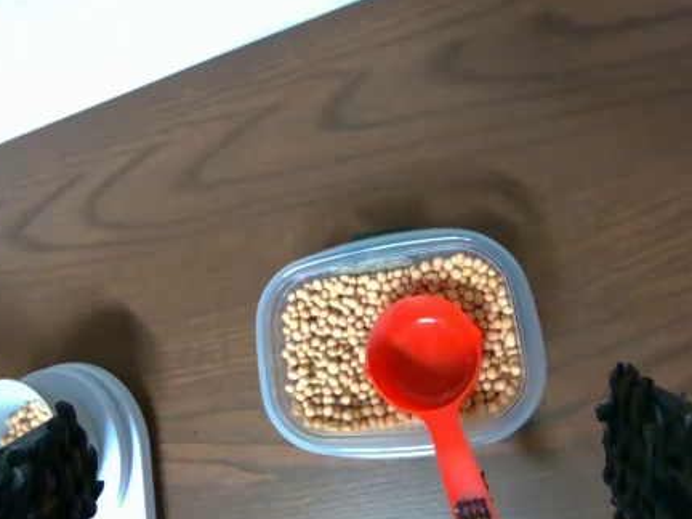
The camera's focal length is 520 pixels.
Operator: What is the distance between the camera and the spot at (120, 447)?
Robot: The spot at (120, 447) has a depth from the camera of 37.8 centimeters.
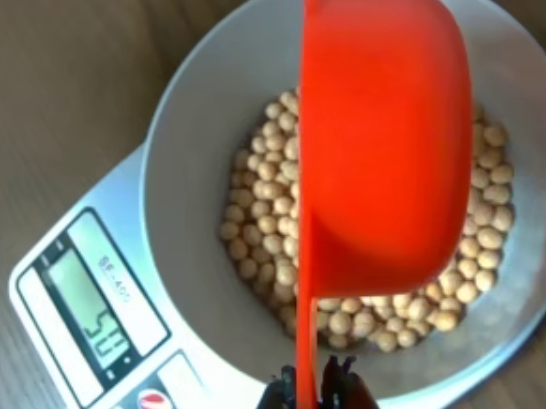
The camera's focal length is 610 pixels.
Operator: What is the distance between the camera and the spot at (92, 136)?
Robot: The spot at (92, 136) has a depth from the camera of 29.3 centimeters.
